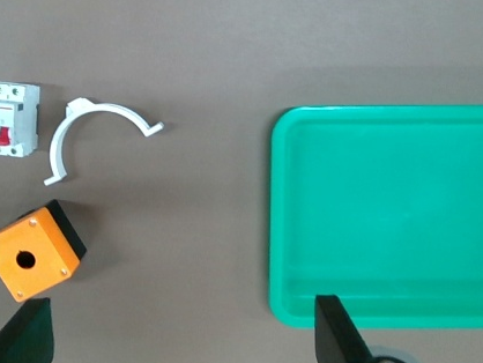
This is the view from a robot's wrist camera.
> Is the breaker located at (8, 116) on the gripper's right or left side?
Left.
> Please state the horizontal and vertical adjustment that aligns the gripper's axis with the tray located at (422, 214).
26.1 cm right and 6.8 cm down.
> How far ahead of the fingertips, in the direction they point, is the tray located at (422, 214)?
35.4 cm.
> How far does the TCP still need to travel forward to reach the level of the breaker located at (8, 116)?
29.7 cm.
